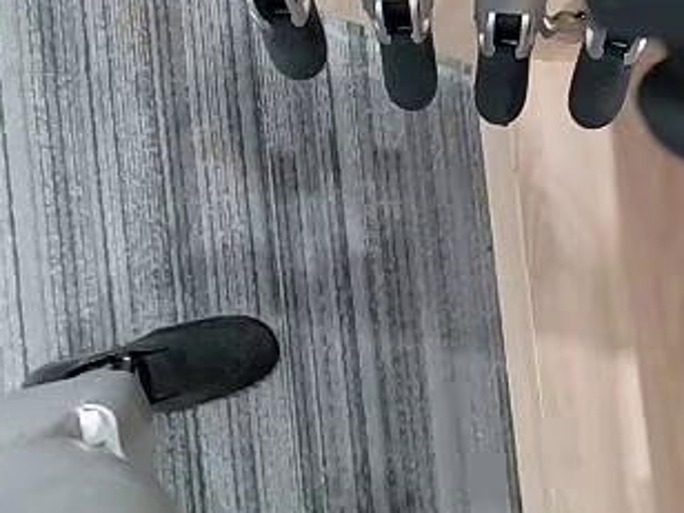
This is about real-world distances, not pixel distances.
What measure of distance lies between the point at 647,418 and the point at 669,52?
621 millimetres

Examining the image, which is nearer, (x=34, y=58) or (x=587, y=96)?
(x=587, y=96)

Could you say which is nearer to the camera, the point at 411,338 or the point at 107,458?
the point at 107,458

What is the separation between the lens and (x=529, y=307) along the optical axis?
59.8 cm

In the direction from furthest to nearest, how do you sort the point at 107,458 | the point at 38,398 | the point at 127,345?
the point at 127,345 → the point at 38,398 → the point at 107,458

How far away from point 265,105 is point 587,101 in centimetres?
48.6

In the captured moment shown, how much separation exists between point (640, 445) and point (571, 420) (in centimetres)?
7.5

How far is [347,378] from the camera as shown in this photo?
62.1 cm

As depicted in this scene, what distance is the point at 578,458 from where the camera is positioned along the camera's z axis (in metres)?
0.591

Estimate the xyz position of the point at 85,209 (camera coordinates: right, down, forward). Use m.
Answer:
(-0.198, -0.036, 0.591)

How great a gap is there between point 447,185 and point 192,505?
0.356 metres

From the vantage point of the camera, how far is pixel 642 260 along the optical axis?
0.617 meters

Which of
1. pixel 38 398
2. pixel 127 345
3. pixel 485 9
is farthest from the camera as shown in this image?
pixel 127 345

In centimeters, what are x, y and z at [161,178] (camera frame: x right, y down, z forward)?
(-14.5, -6.3, 60.4)

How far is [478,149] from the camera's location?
2.182 ft

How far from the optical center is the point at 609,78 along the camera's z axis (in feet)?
0.506

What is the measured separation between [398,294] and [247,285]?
0.134 meters

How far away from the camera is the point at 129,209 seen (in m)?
0.598

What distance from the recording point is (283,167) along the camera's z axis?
625 millimetres

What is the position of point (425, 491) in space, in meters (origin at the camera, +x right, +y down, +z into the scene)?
(0.077, 0.216, 0.626)

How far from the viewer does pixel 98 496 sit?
0.184 metres

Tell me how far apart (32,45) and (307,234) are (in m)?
0.255

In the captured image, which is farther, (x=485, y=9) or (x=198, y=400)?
(x=198, y=400)
